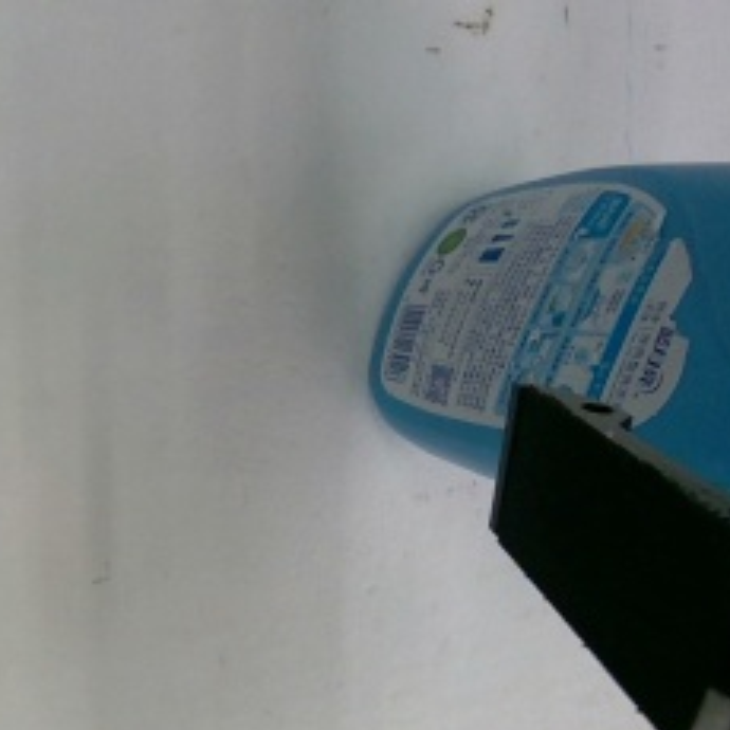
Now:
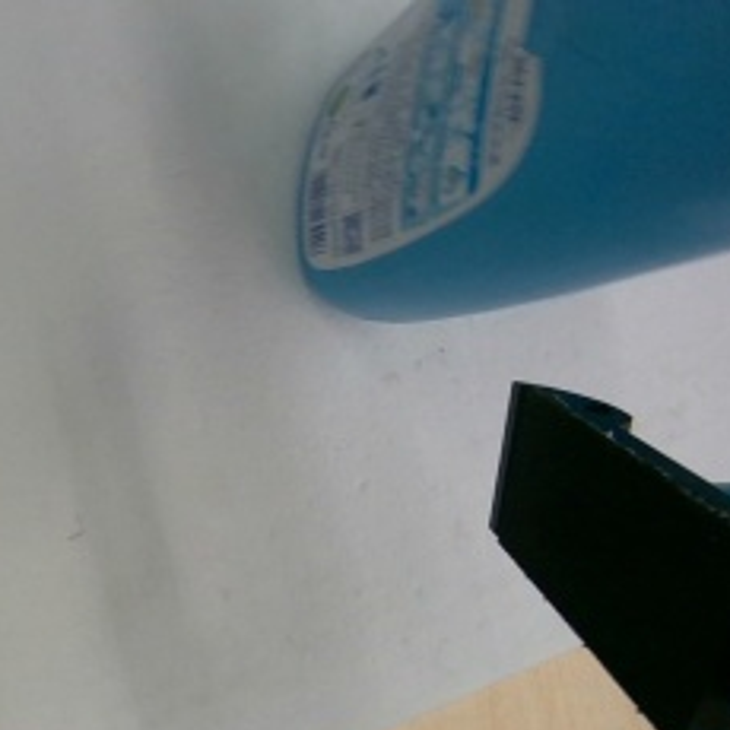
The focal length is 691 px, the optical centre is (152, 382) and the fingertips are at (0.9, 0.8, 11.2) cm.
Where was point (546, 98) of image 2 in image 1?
[682, 381]
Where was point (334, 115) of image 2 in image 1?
[444, 255]
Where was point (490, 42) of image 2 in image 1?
[634, 289]
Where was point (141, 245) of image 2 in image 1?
[227, 325]
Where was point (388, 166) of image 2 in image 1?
[495, 344]
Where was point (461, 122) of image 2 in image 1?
[587, 348]
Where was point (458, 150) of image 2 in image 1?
[577, 374]
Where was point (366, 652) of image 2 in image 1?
out of view
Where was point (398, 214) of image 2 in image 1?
[495, 396]
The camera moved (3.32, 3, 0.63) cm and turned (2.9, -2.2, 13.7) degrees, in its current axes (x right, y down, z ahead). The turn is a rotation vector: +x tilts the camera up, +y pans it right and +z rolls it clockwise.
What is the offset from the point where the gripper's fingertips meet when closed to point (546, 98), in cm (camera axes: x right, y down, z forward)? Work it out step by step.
Same point in image 1: (682, 381)
Lens distortion: small
With the camera's turn undone = (682, 381) rotated by (-2.9, 2.2, -13.7) degrees = (712, 284)
Parallax in y = 284 - 98 = 186 px
Pixels from centre = 284 - 382 = -98 px
Depth = (focal length * move down - pixels from centre * move ahead) / parallax = (691 * 3 - (-98) * 0.63) / 186 = (2073 - (-61.74)) / 186 = 2134.74 / 186 = 11.5 cm
Right of the camera = (x - centre x) * depth / focal length = (546 - 152) * 11.5 / 691 = 6.6 cm
Down from the camera = (y - centre y) * depth / focal length = (98 - 382) * 11.5 / 691 = -4.7 cm
Offset = (right, down, depth) - fingertips = (6.6, -4.7, 11.5) - (0.9, 0.8, 11.2) = (5.7, -5.5, 0.3) cm
Between the fingers? no
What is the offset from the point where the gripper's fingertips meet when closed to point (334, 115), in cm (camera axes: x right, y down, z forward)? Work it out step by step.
Same point in image 1: (444, 255)
Lens distortion: small
With the camera's turn undone = (444, 255) rotated by (-2.9, 2.2, -13.7) degrees = (438, 220)
Parallax in y = 220 - 115 = 105 px
Pixels from centre = 220 - 382 = -162 px
Depth = (focal length * move down - pixels from centre * move ahead) / parallax = (691 * 3 - (-162) * 0.63) / 105 = (2073 - (-102.06)) / 105 = 2175.06 / 105 = 20.7 cm
Right of the camera = (x - centre x) * depth / focal length = (334 - 152) * 20.7 / 691 = 5.5 cm
Down from the camera = (y - centre y) * depth / focal length = (115 - 382) * 20.7 / 691 = -8.0 cm
Offset = (right, down, depth) - fingertips = (5.5, -8.0, 20.7) - (0.9, 0.8, 11.2) = (4.6, -8.8, 9.5) cm
Between the fingers? no
